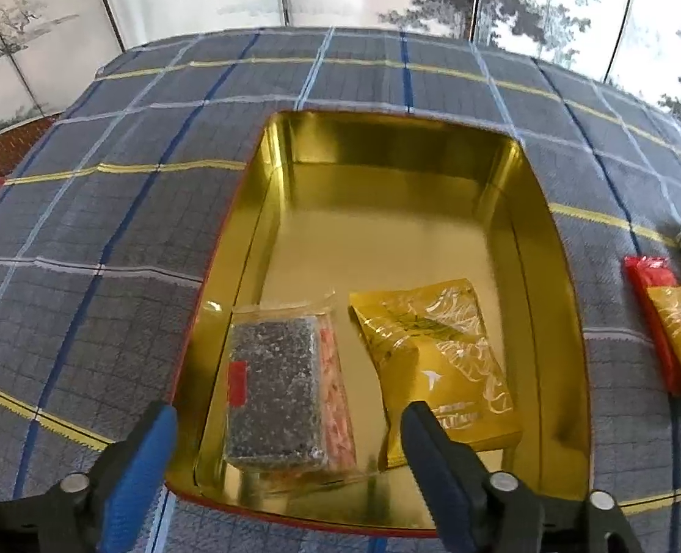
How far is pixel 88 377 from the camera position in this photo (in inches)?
7.02

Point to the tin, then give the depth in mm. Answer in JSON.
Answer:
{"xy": [557, 284], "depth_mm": 177}

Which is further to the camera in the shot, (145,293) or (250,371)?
(145,293)

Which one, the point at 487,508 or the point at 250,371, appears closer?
the point at 487,508

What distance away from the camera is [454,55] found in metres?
0.430

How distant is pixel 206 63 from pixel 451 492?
1.672 ft

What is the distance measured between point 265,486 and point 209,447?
3.4cm

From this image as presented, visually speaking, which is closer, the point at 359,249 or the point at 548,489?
the point at 548,489

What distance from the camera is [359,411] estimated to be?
0.179 metres

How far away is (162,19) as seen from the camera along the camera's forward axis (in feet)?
2.617

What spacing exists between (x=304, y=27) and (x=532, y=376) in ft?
1.782

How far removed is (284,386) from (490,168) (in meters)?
0.217

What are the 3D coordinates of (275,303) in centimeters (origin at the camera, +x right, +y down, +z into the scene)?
(-3.6, 1.5, 21.0)

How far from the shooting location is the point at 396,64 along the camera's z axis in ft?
1.301

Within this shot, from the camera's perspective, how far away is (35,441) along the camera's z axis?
0.497 feet

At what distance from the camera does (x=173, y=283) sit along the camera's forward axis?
0.216 m

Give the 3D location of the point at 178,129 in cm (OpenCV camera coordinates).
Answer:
(-15.0, -14.5, 31.8)

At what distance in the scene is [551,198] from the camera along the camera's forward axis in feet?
0.890
